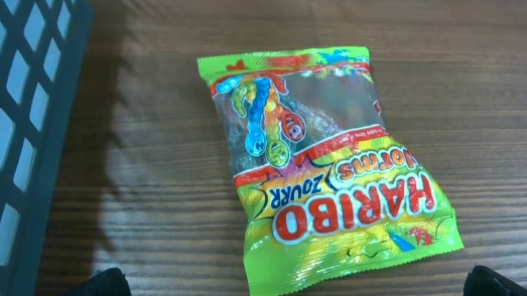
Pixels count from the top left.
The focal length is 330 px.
The camera's distance to the Haribo bag at column 323, row 169 comes out to 20cm.
The camera's distance to the grey basket at column 16, row 140 comes out to 17cm.
Seen from the wrist camera, the grey basket at column 16, row 140 is offset from the fingertips by 15cm left.
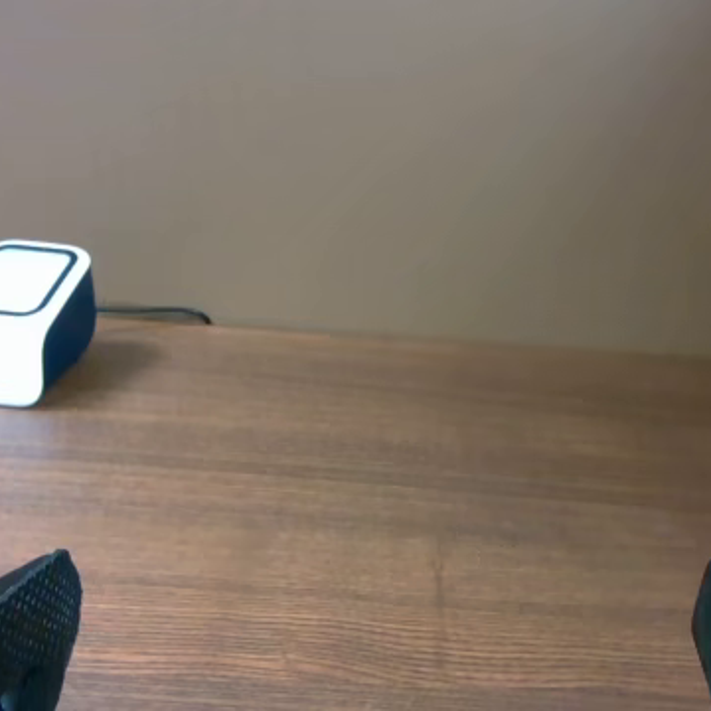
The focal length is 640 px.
The camera's distance to the scanner at column 6, row 322 comes out to 45cm.
Seen from the wrist camera, the scanner at column 6, row 322 is offset from the fingertips by 27cm left.
